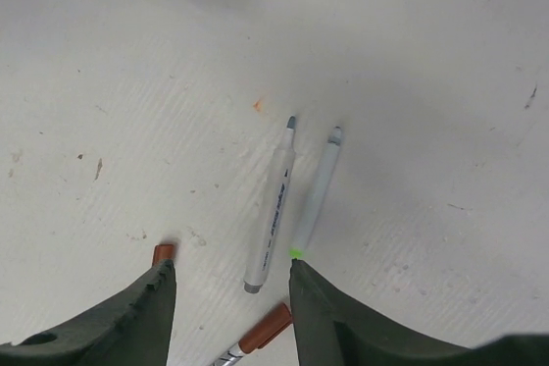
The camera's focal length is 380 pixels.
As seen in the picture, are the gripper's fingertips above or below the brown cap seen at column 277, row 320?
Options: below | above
above
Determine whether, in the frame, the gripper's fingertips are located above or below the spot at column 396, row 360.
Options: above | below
above
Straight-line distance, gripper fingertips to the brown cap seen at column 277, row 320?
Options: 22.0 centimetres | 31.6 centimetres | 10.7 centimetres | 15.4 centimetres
10.7 centimetres
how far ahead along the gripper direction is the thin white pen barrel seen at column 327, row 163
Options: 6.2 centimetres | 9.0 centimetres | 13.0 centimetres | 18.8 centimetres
9.0 centimetres
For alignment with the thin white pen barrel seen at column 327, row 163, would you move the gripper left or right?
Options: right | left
right
